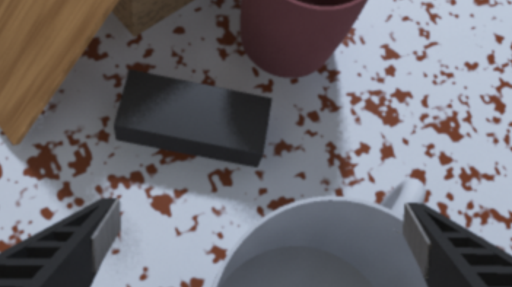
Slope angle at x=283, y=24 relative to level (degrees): 89
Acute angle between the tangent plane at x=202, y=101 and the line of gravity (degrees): 90
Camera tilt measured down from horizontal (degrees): 67
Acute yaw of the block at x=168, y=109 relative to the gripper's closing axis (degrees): 8
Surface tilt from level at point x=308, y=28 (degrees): 89
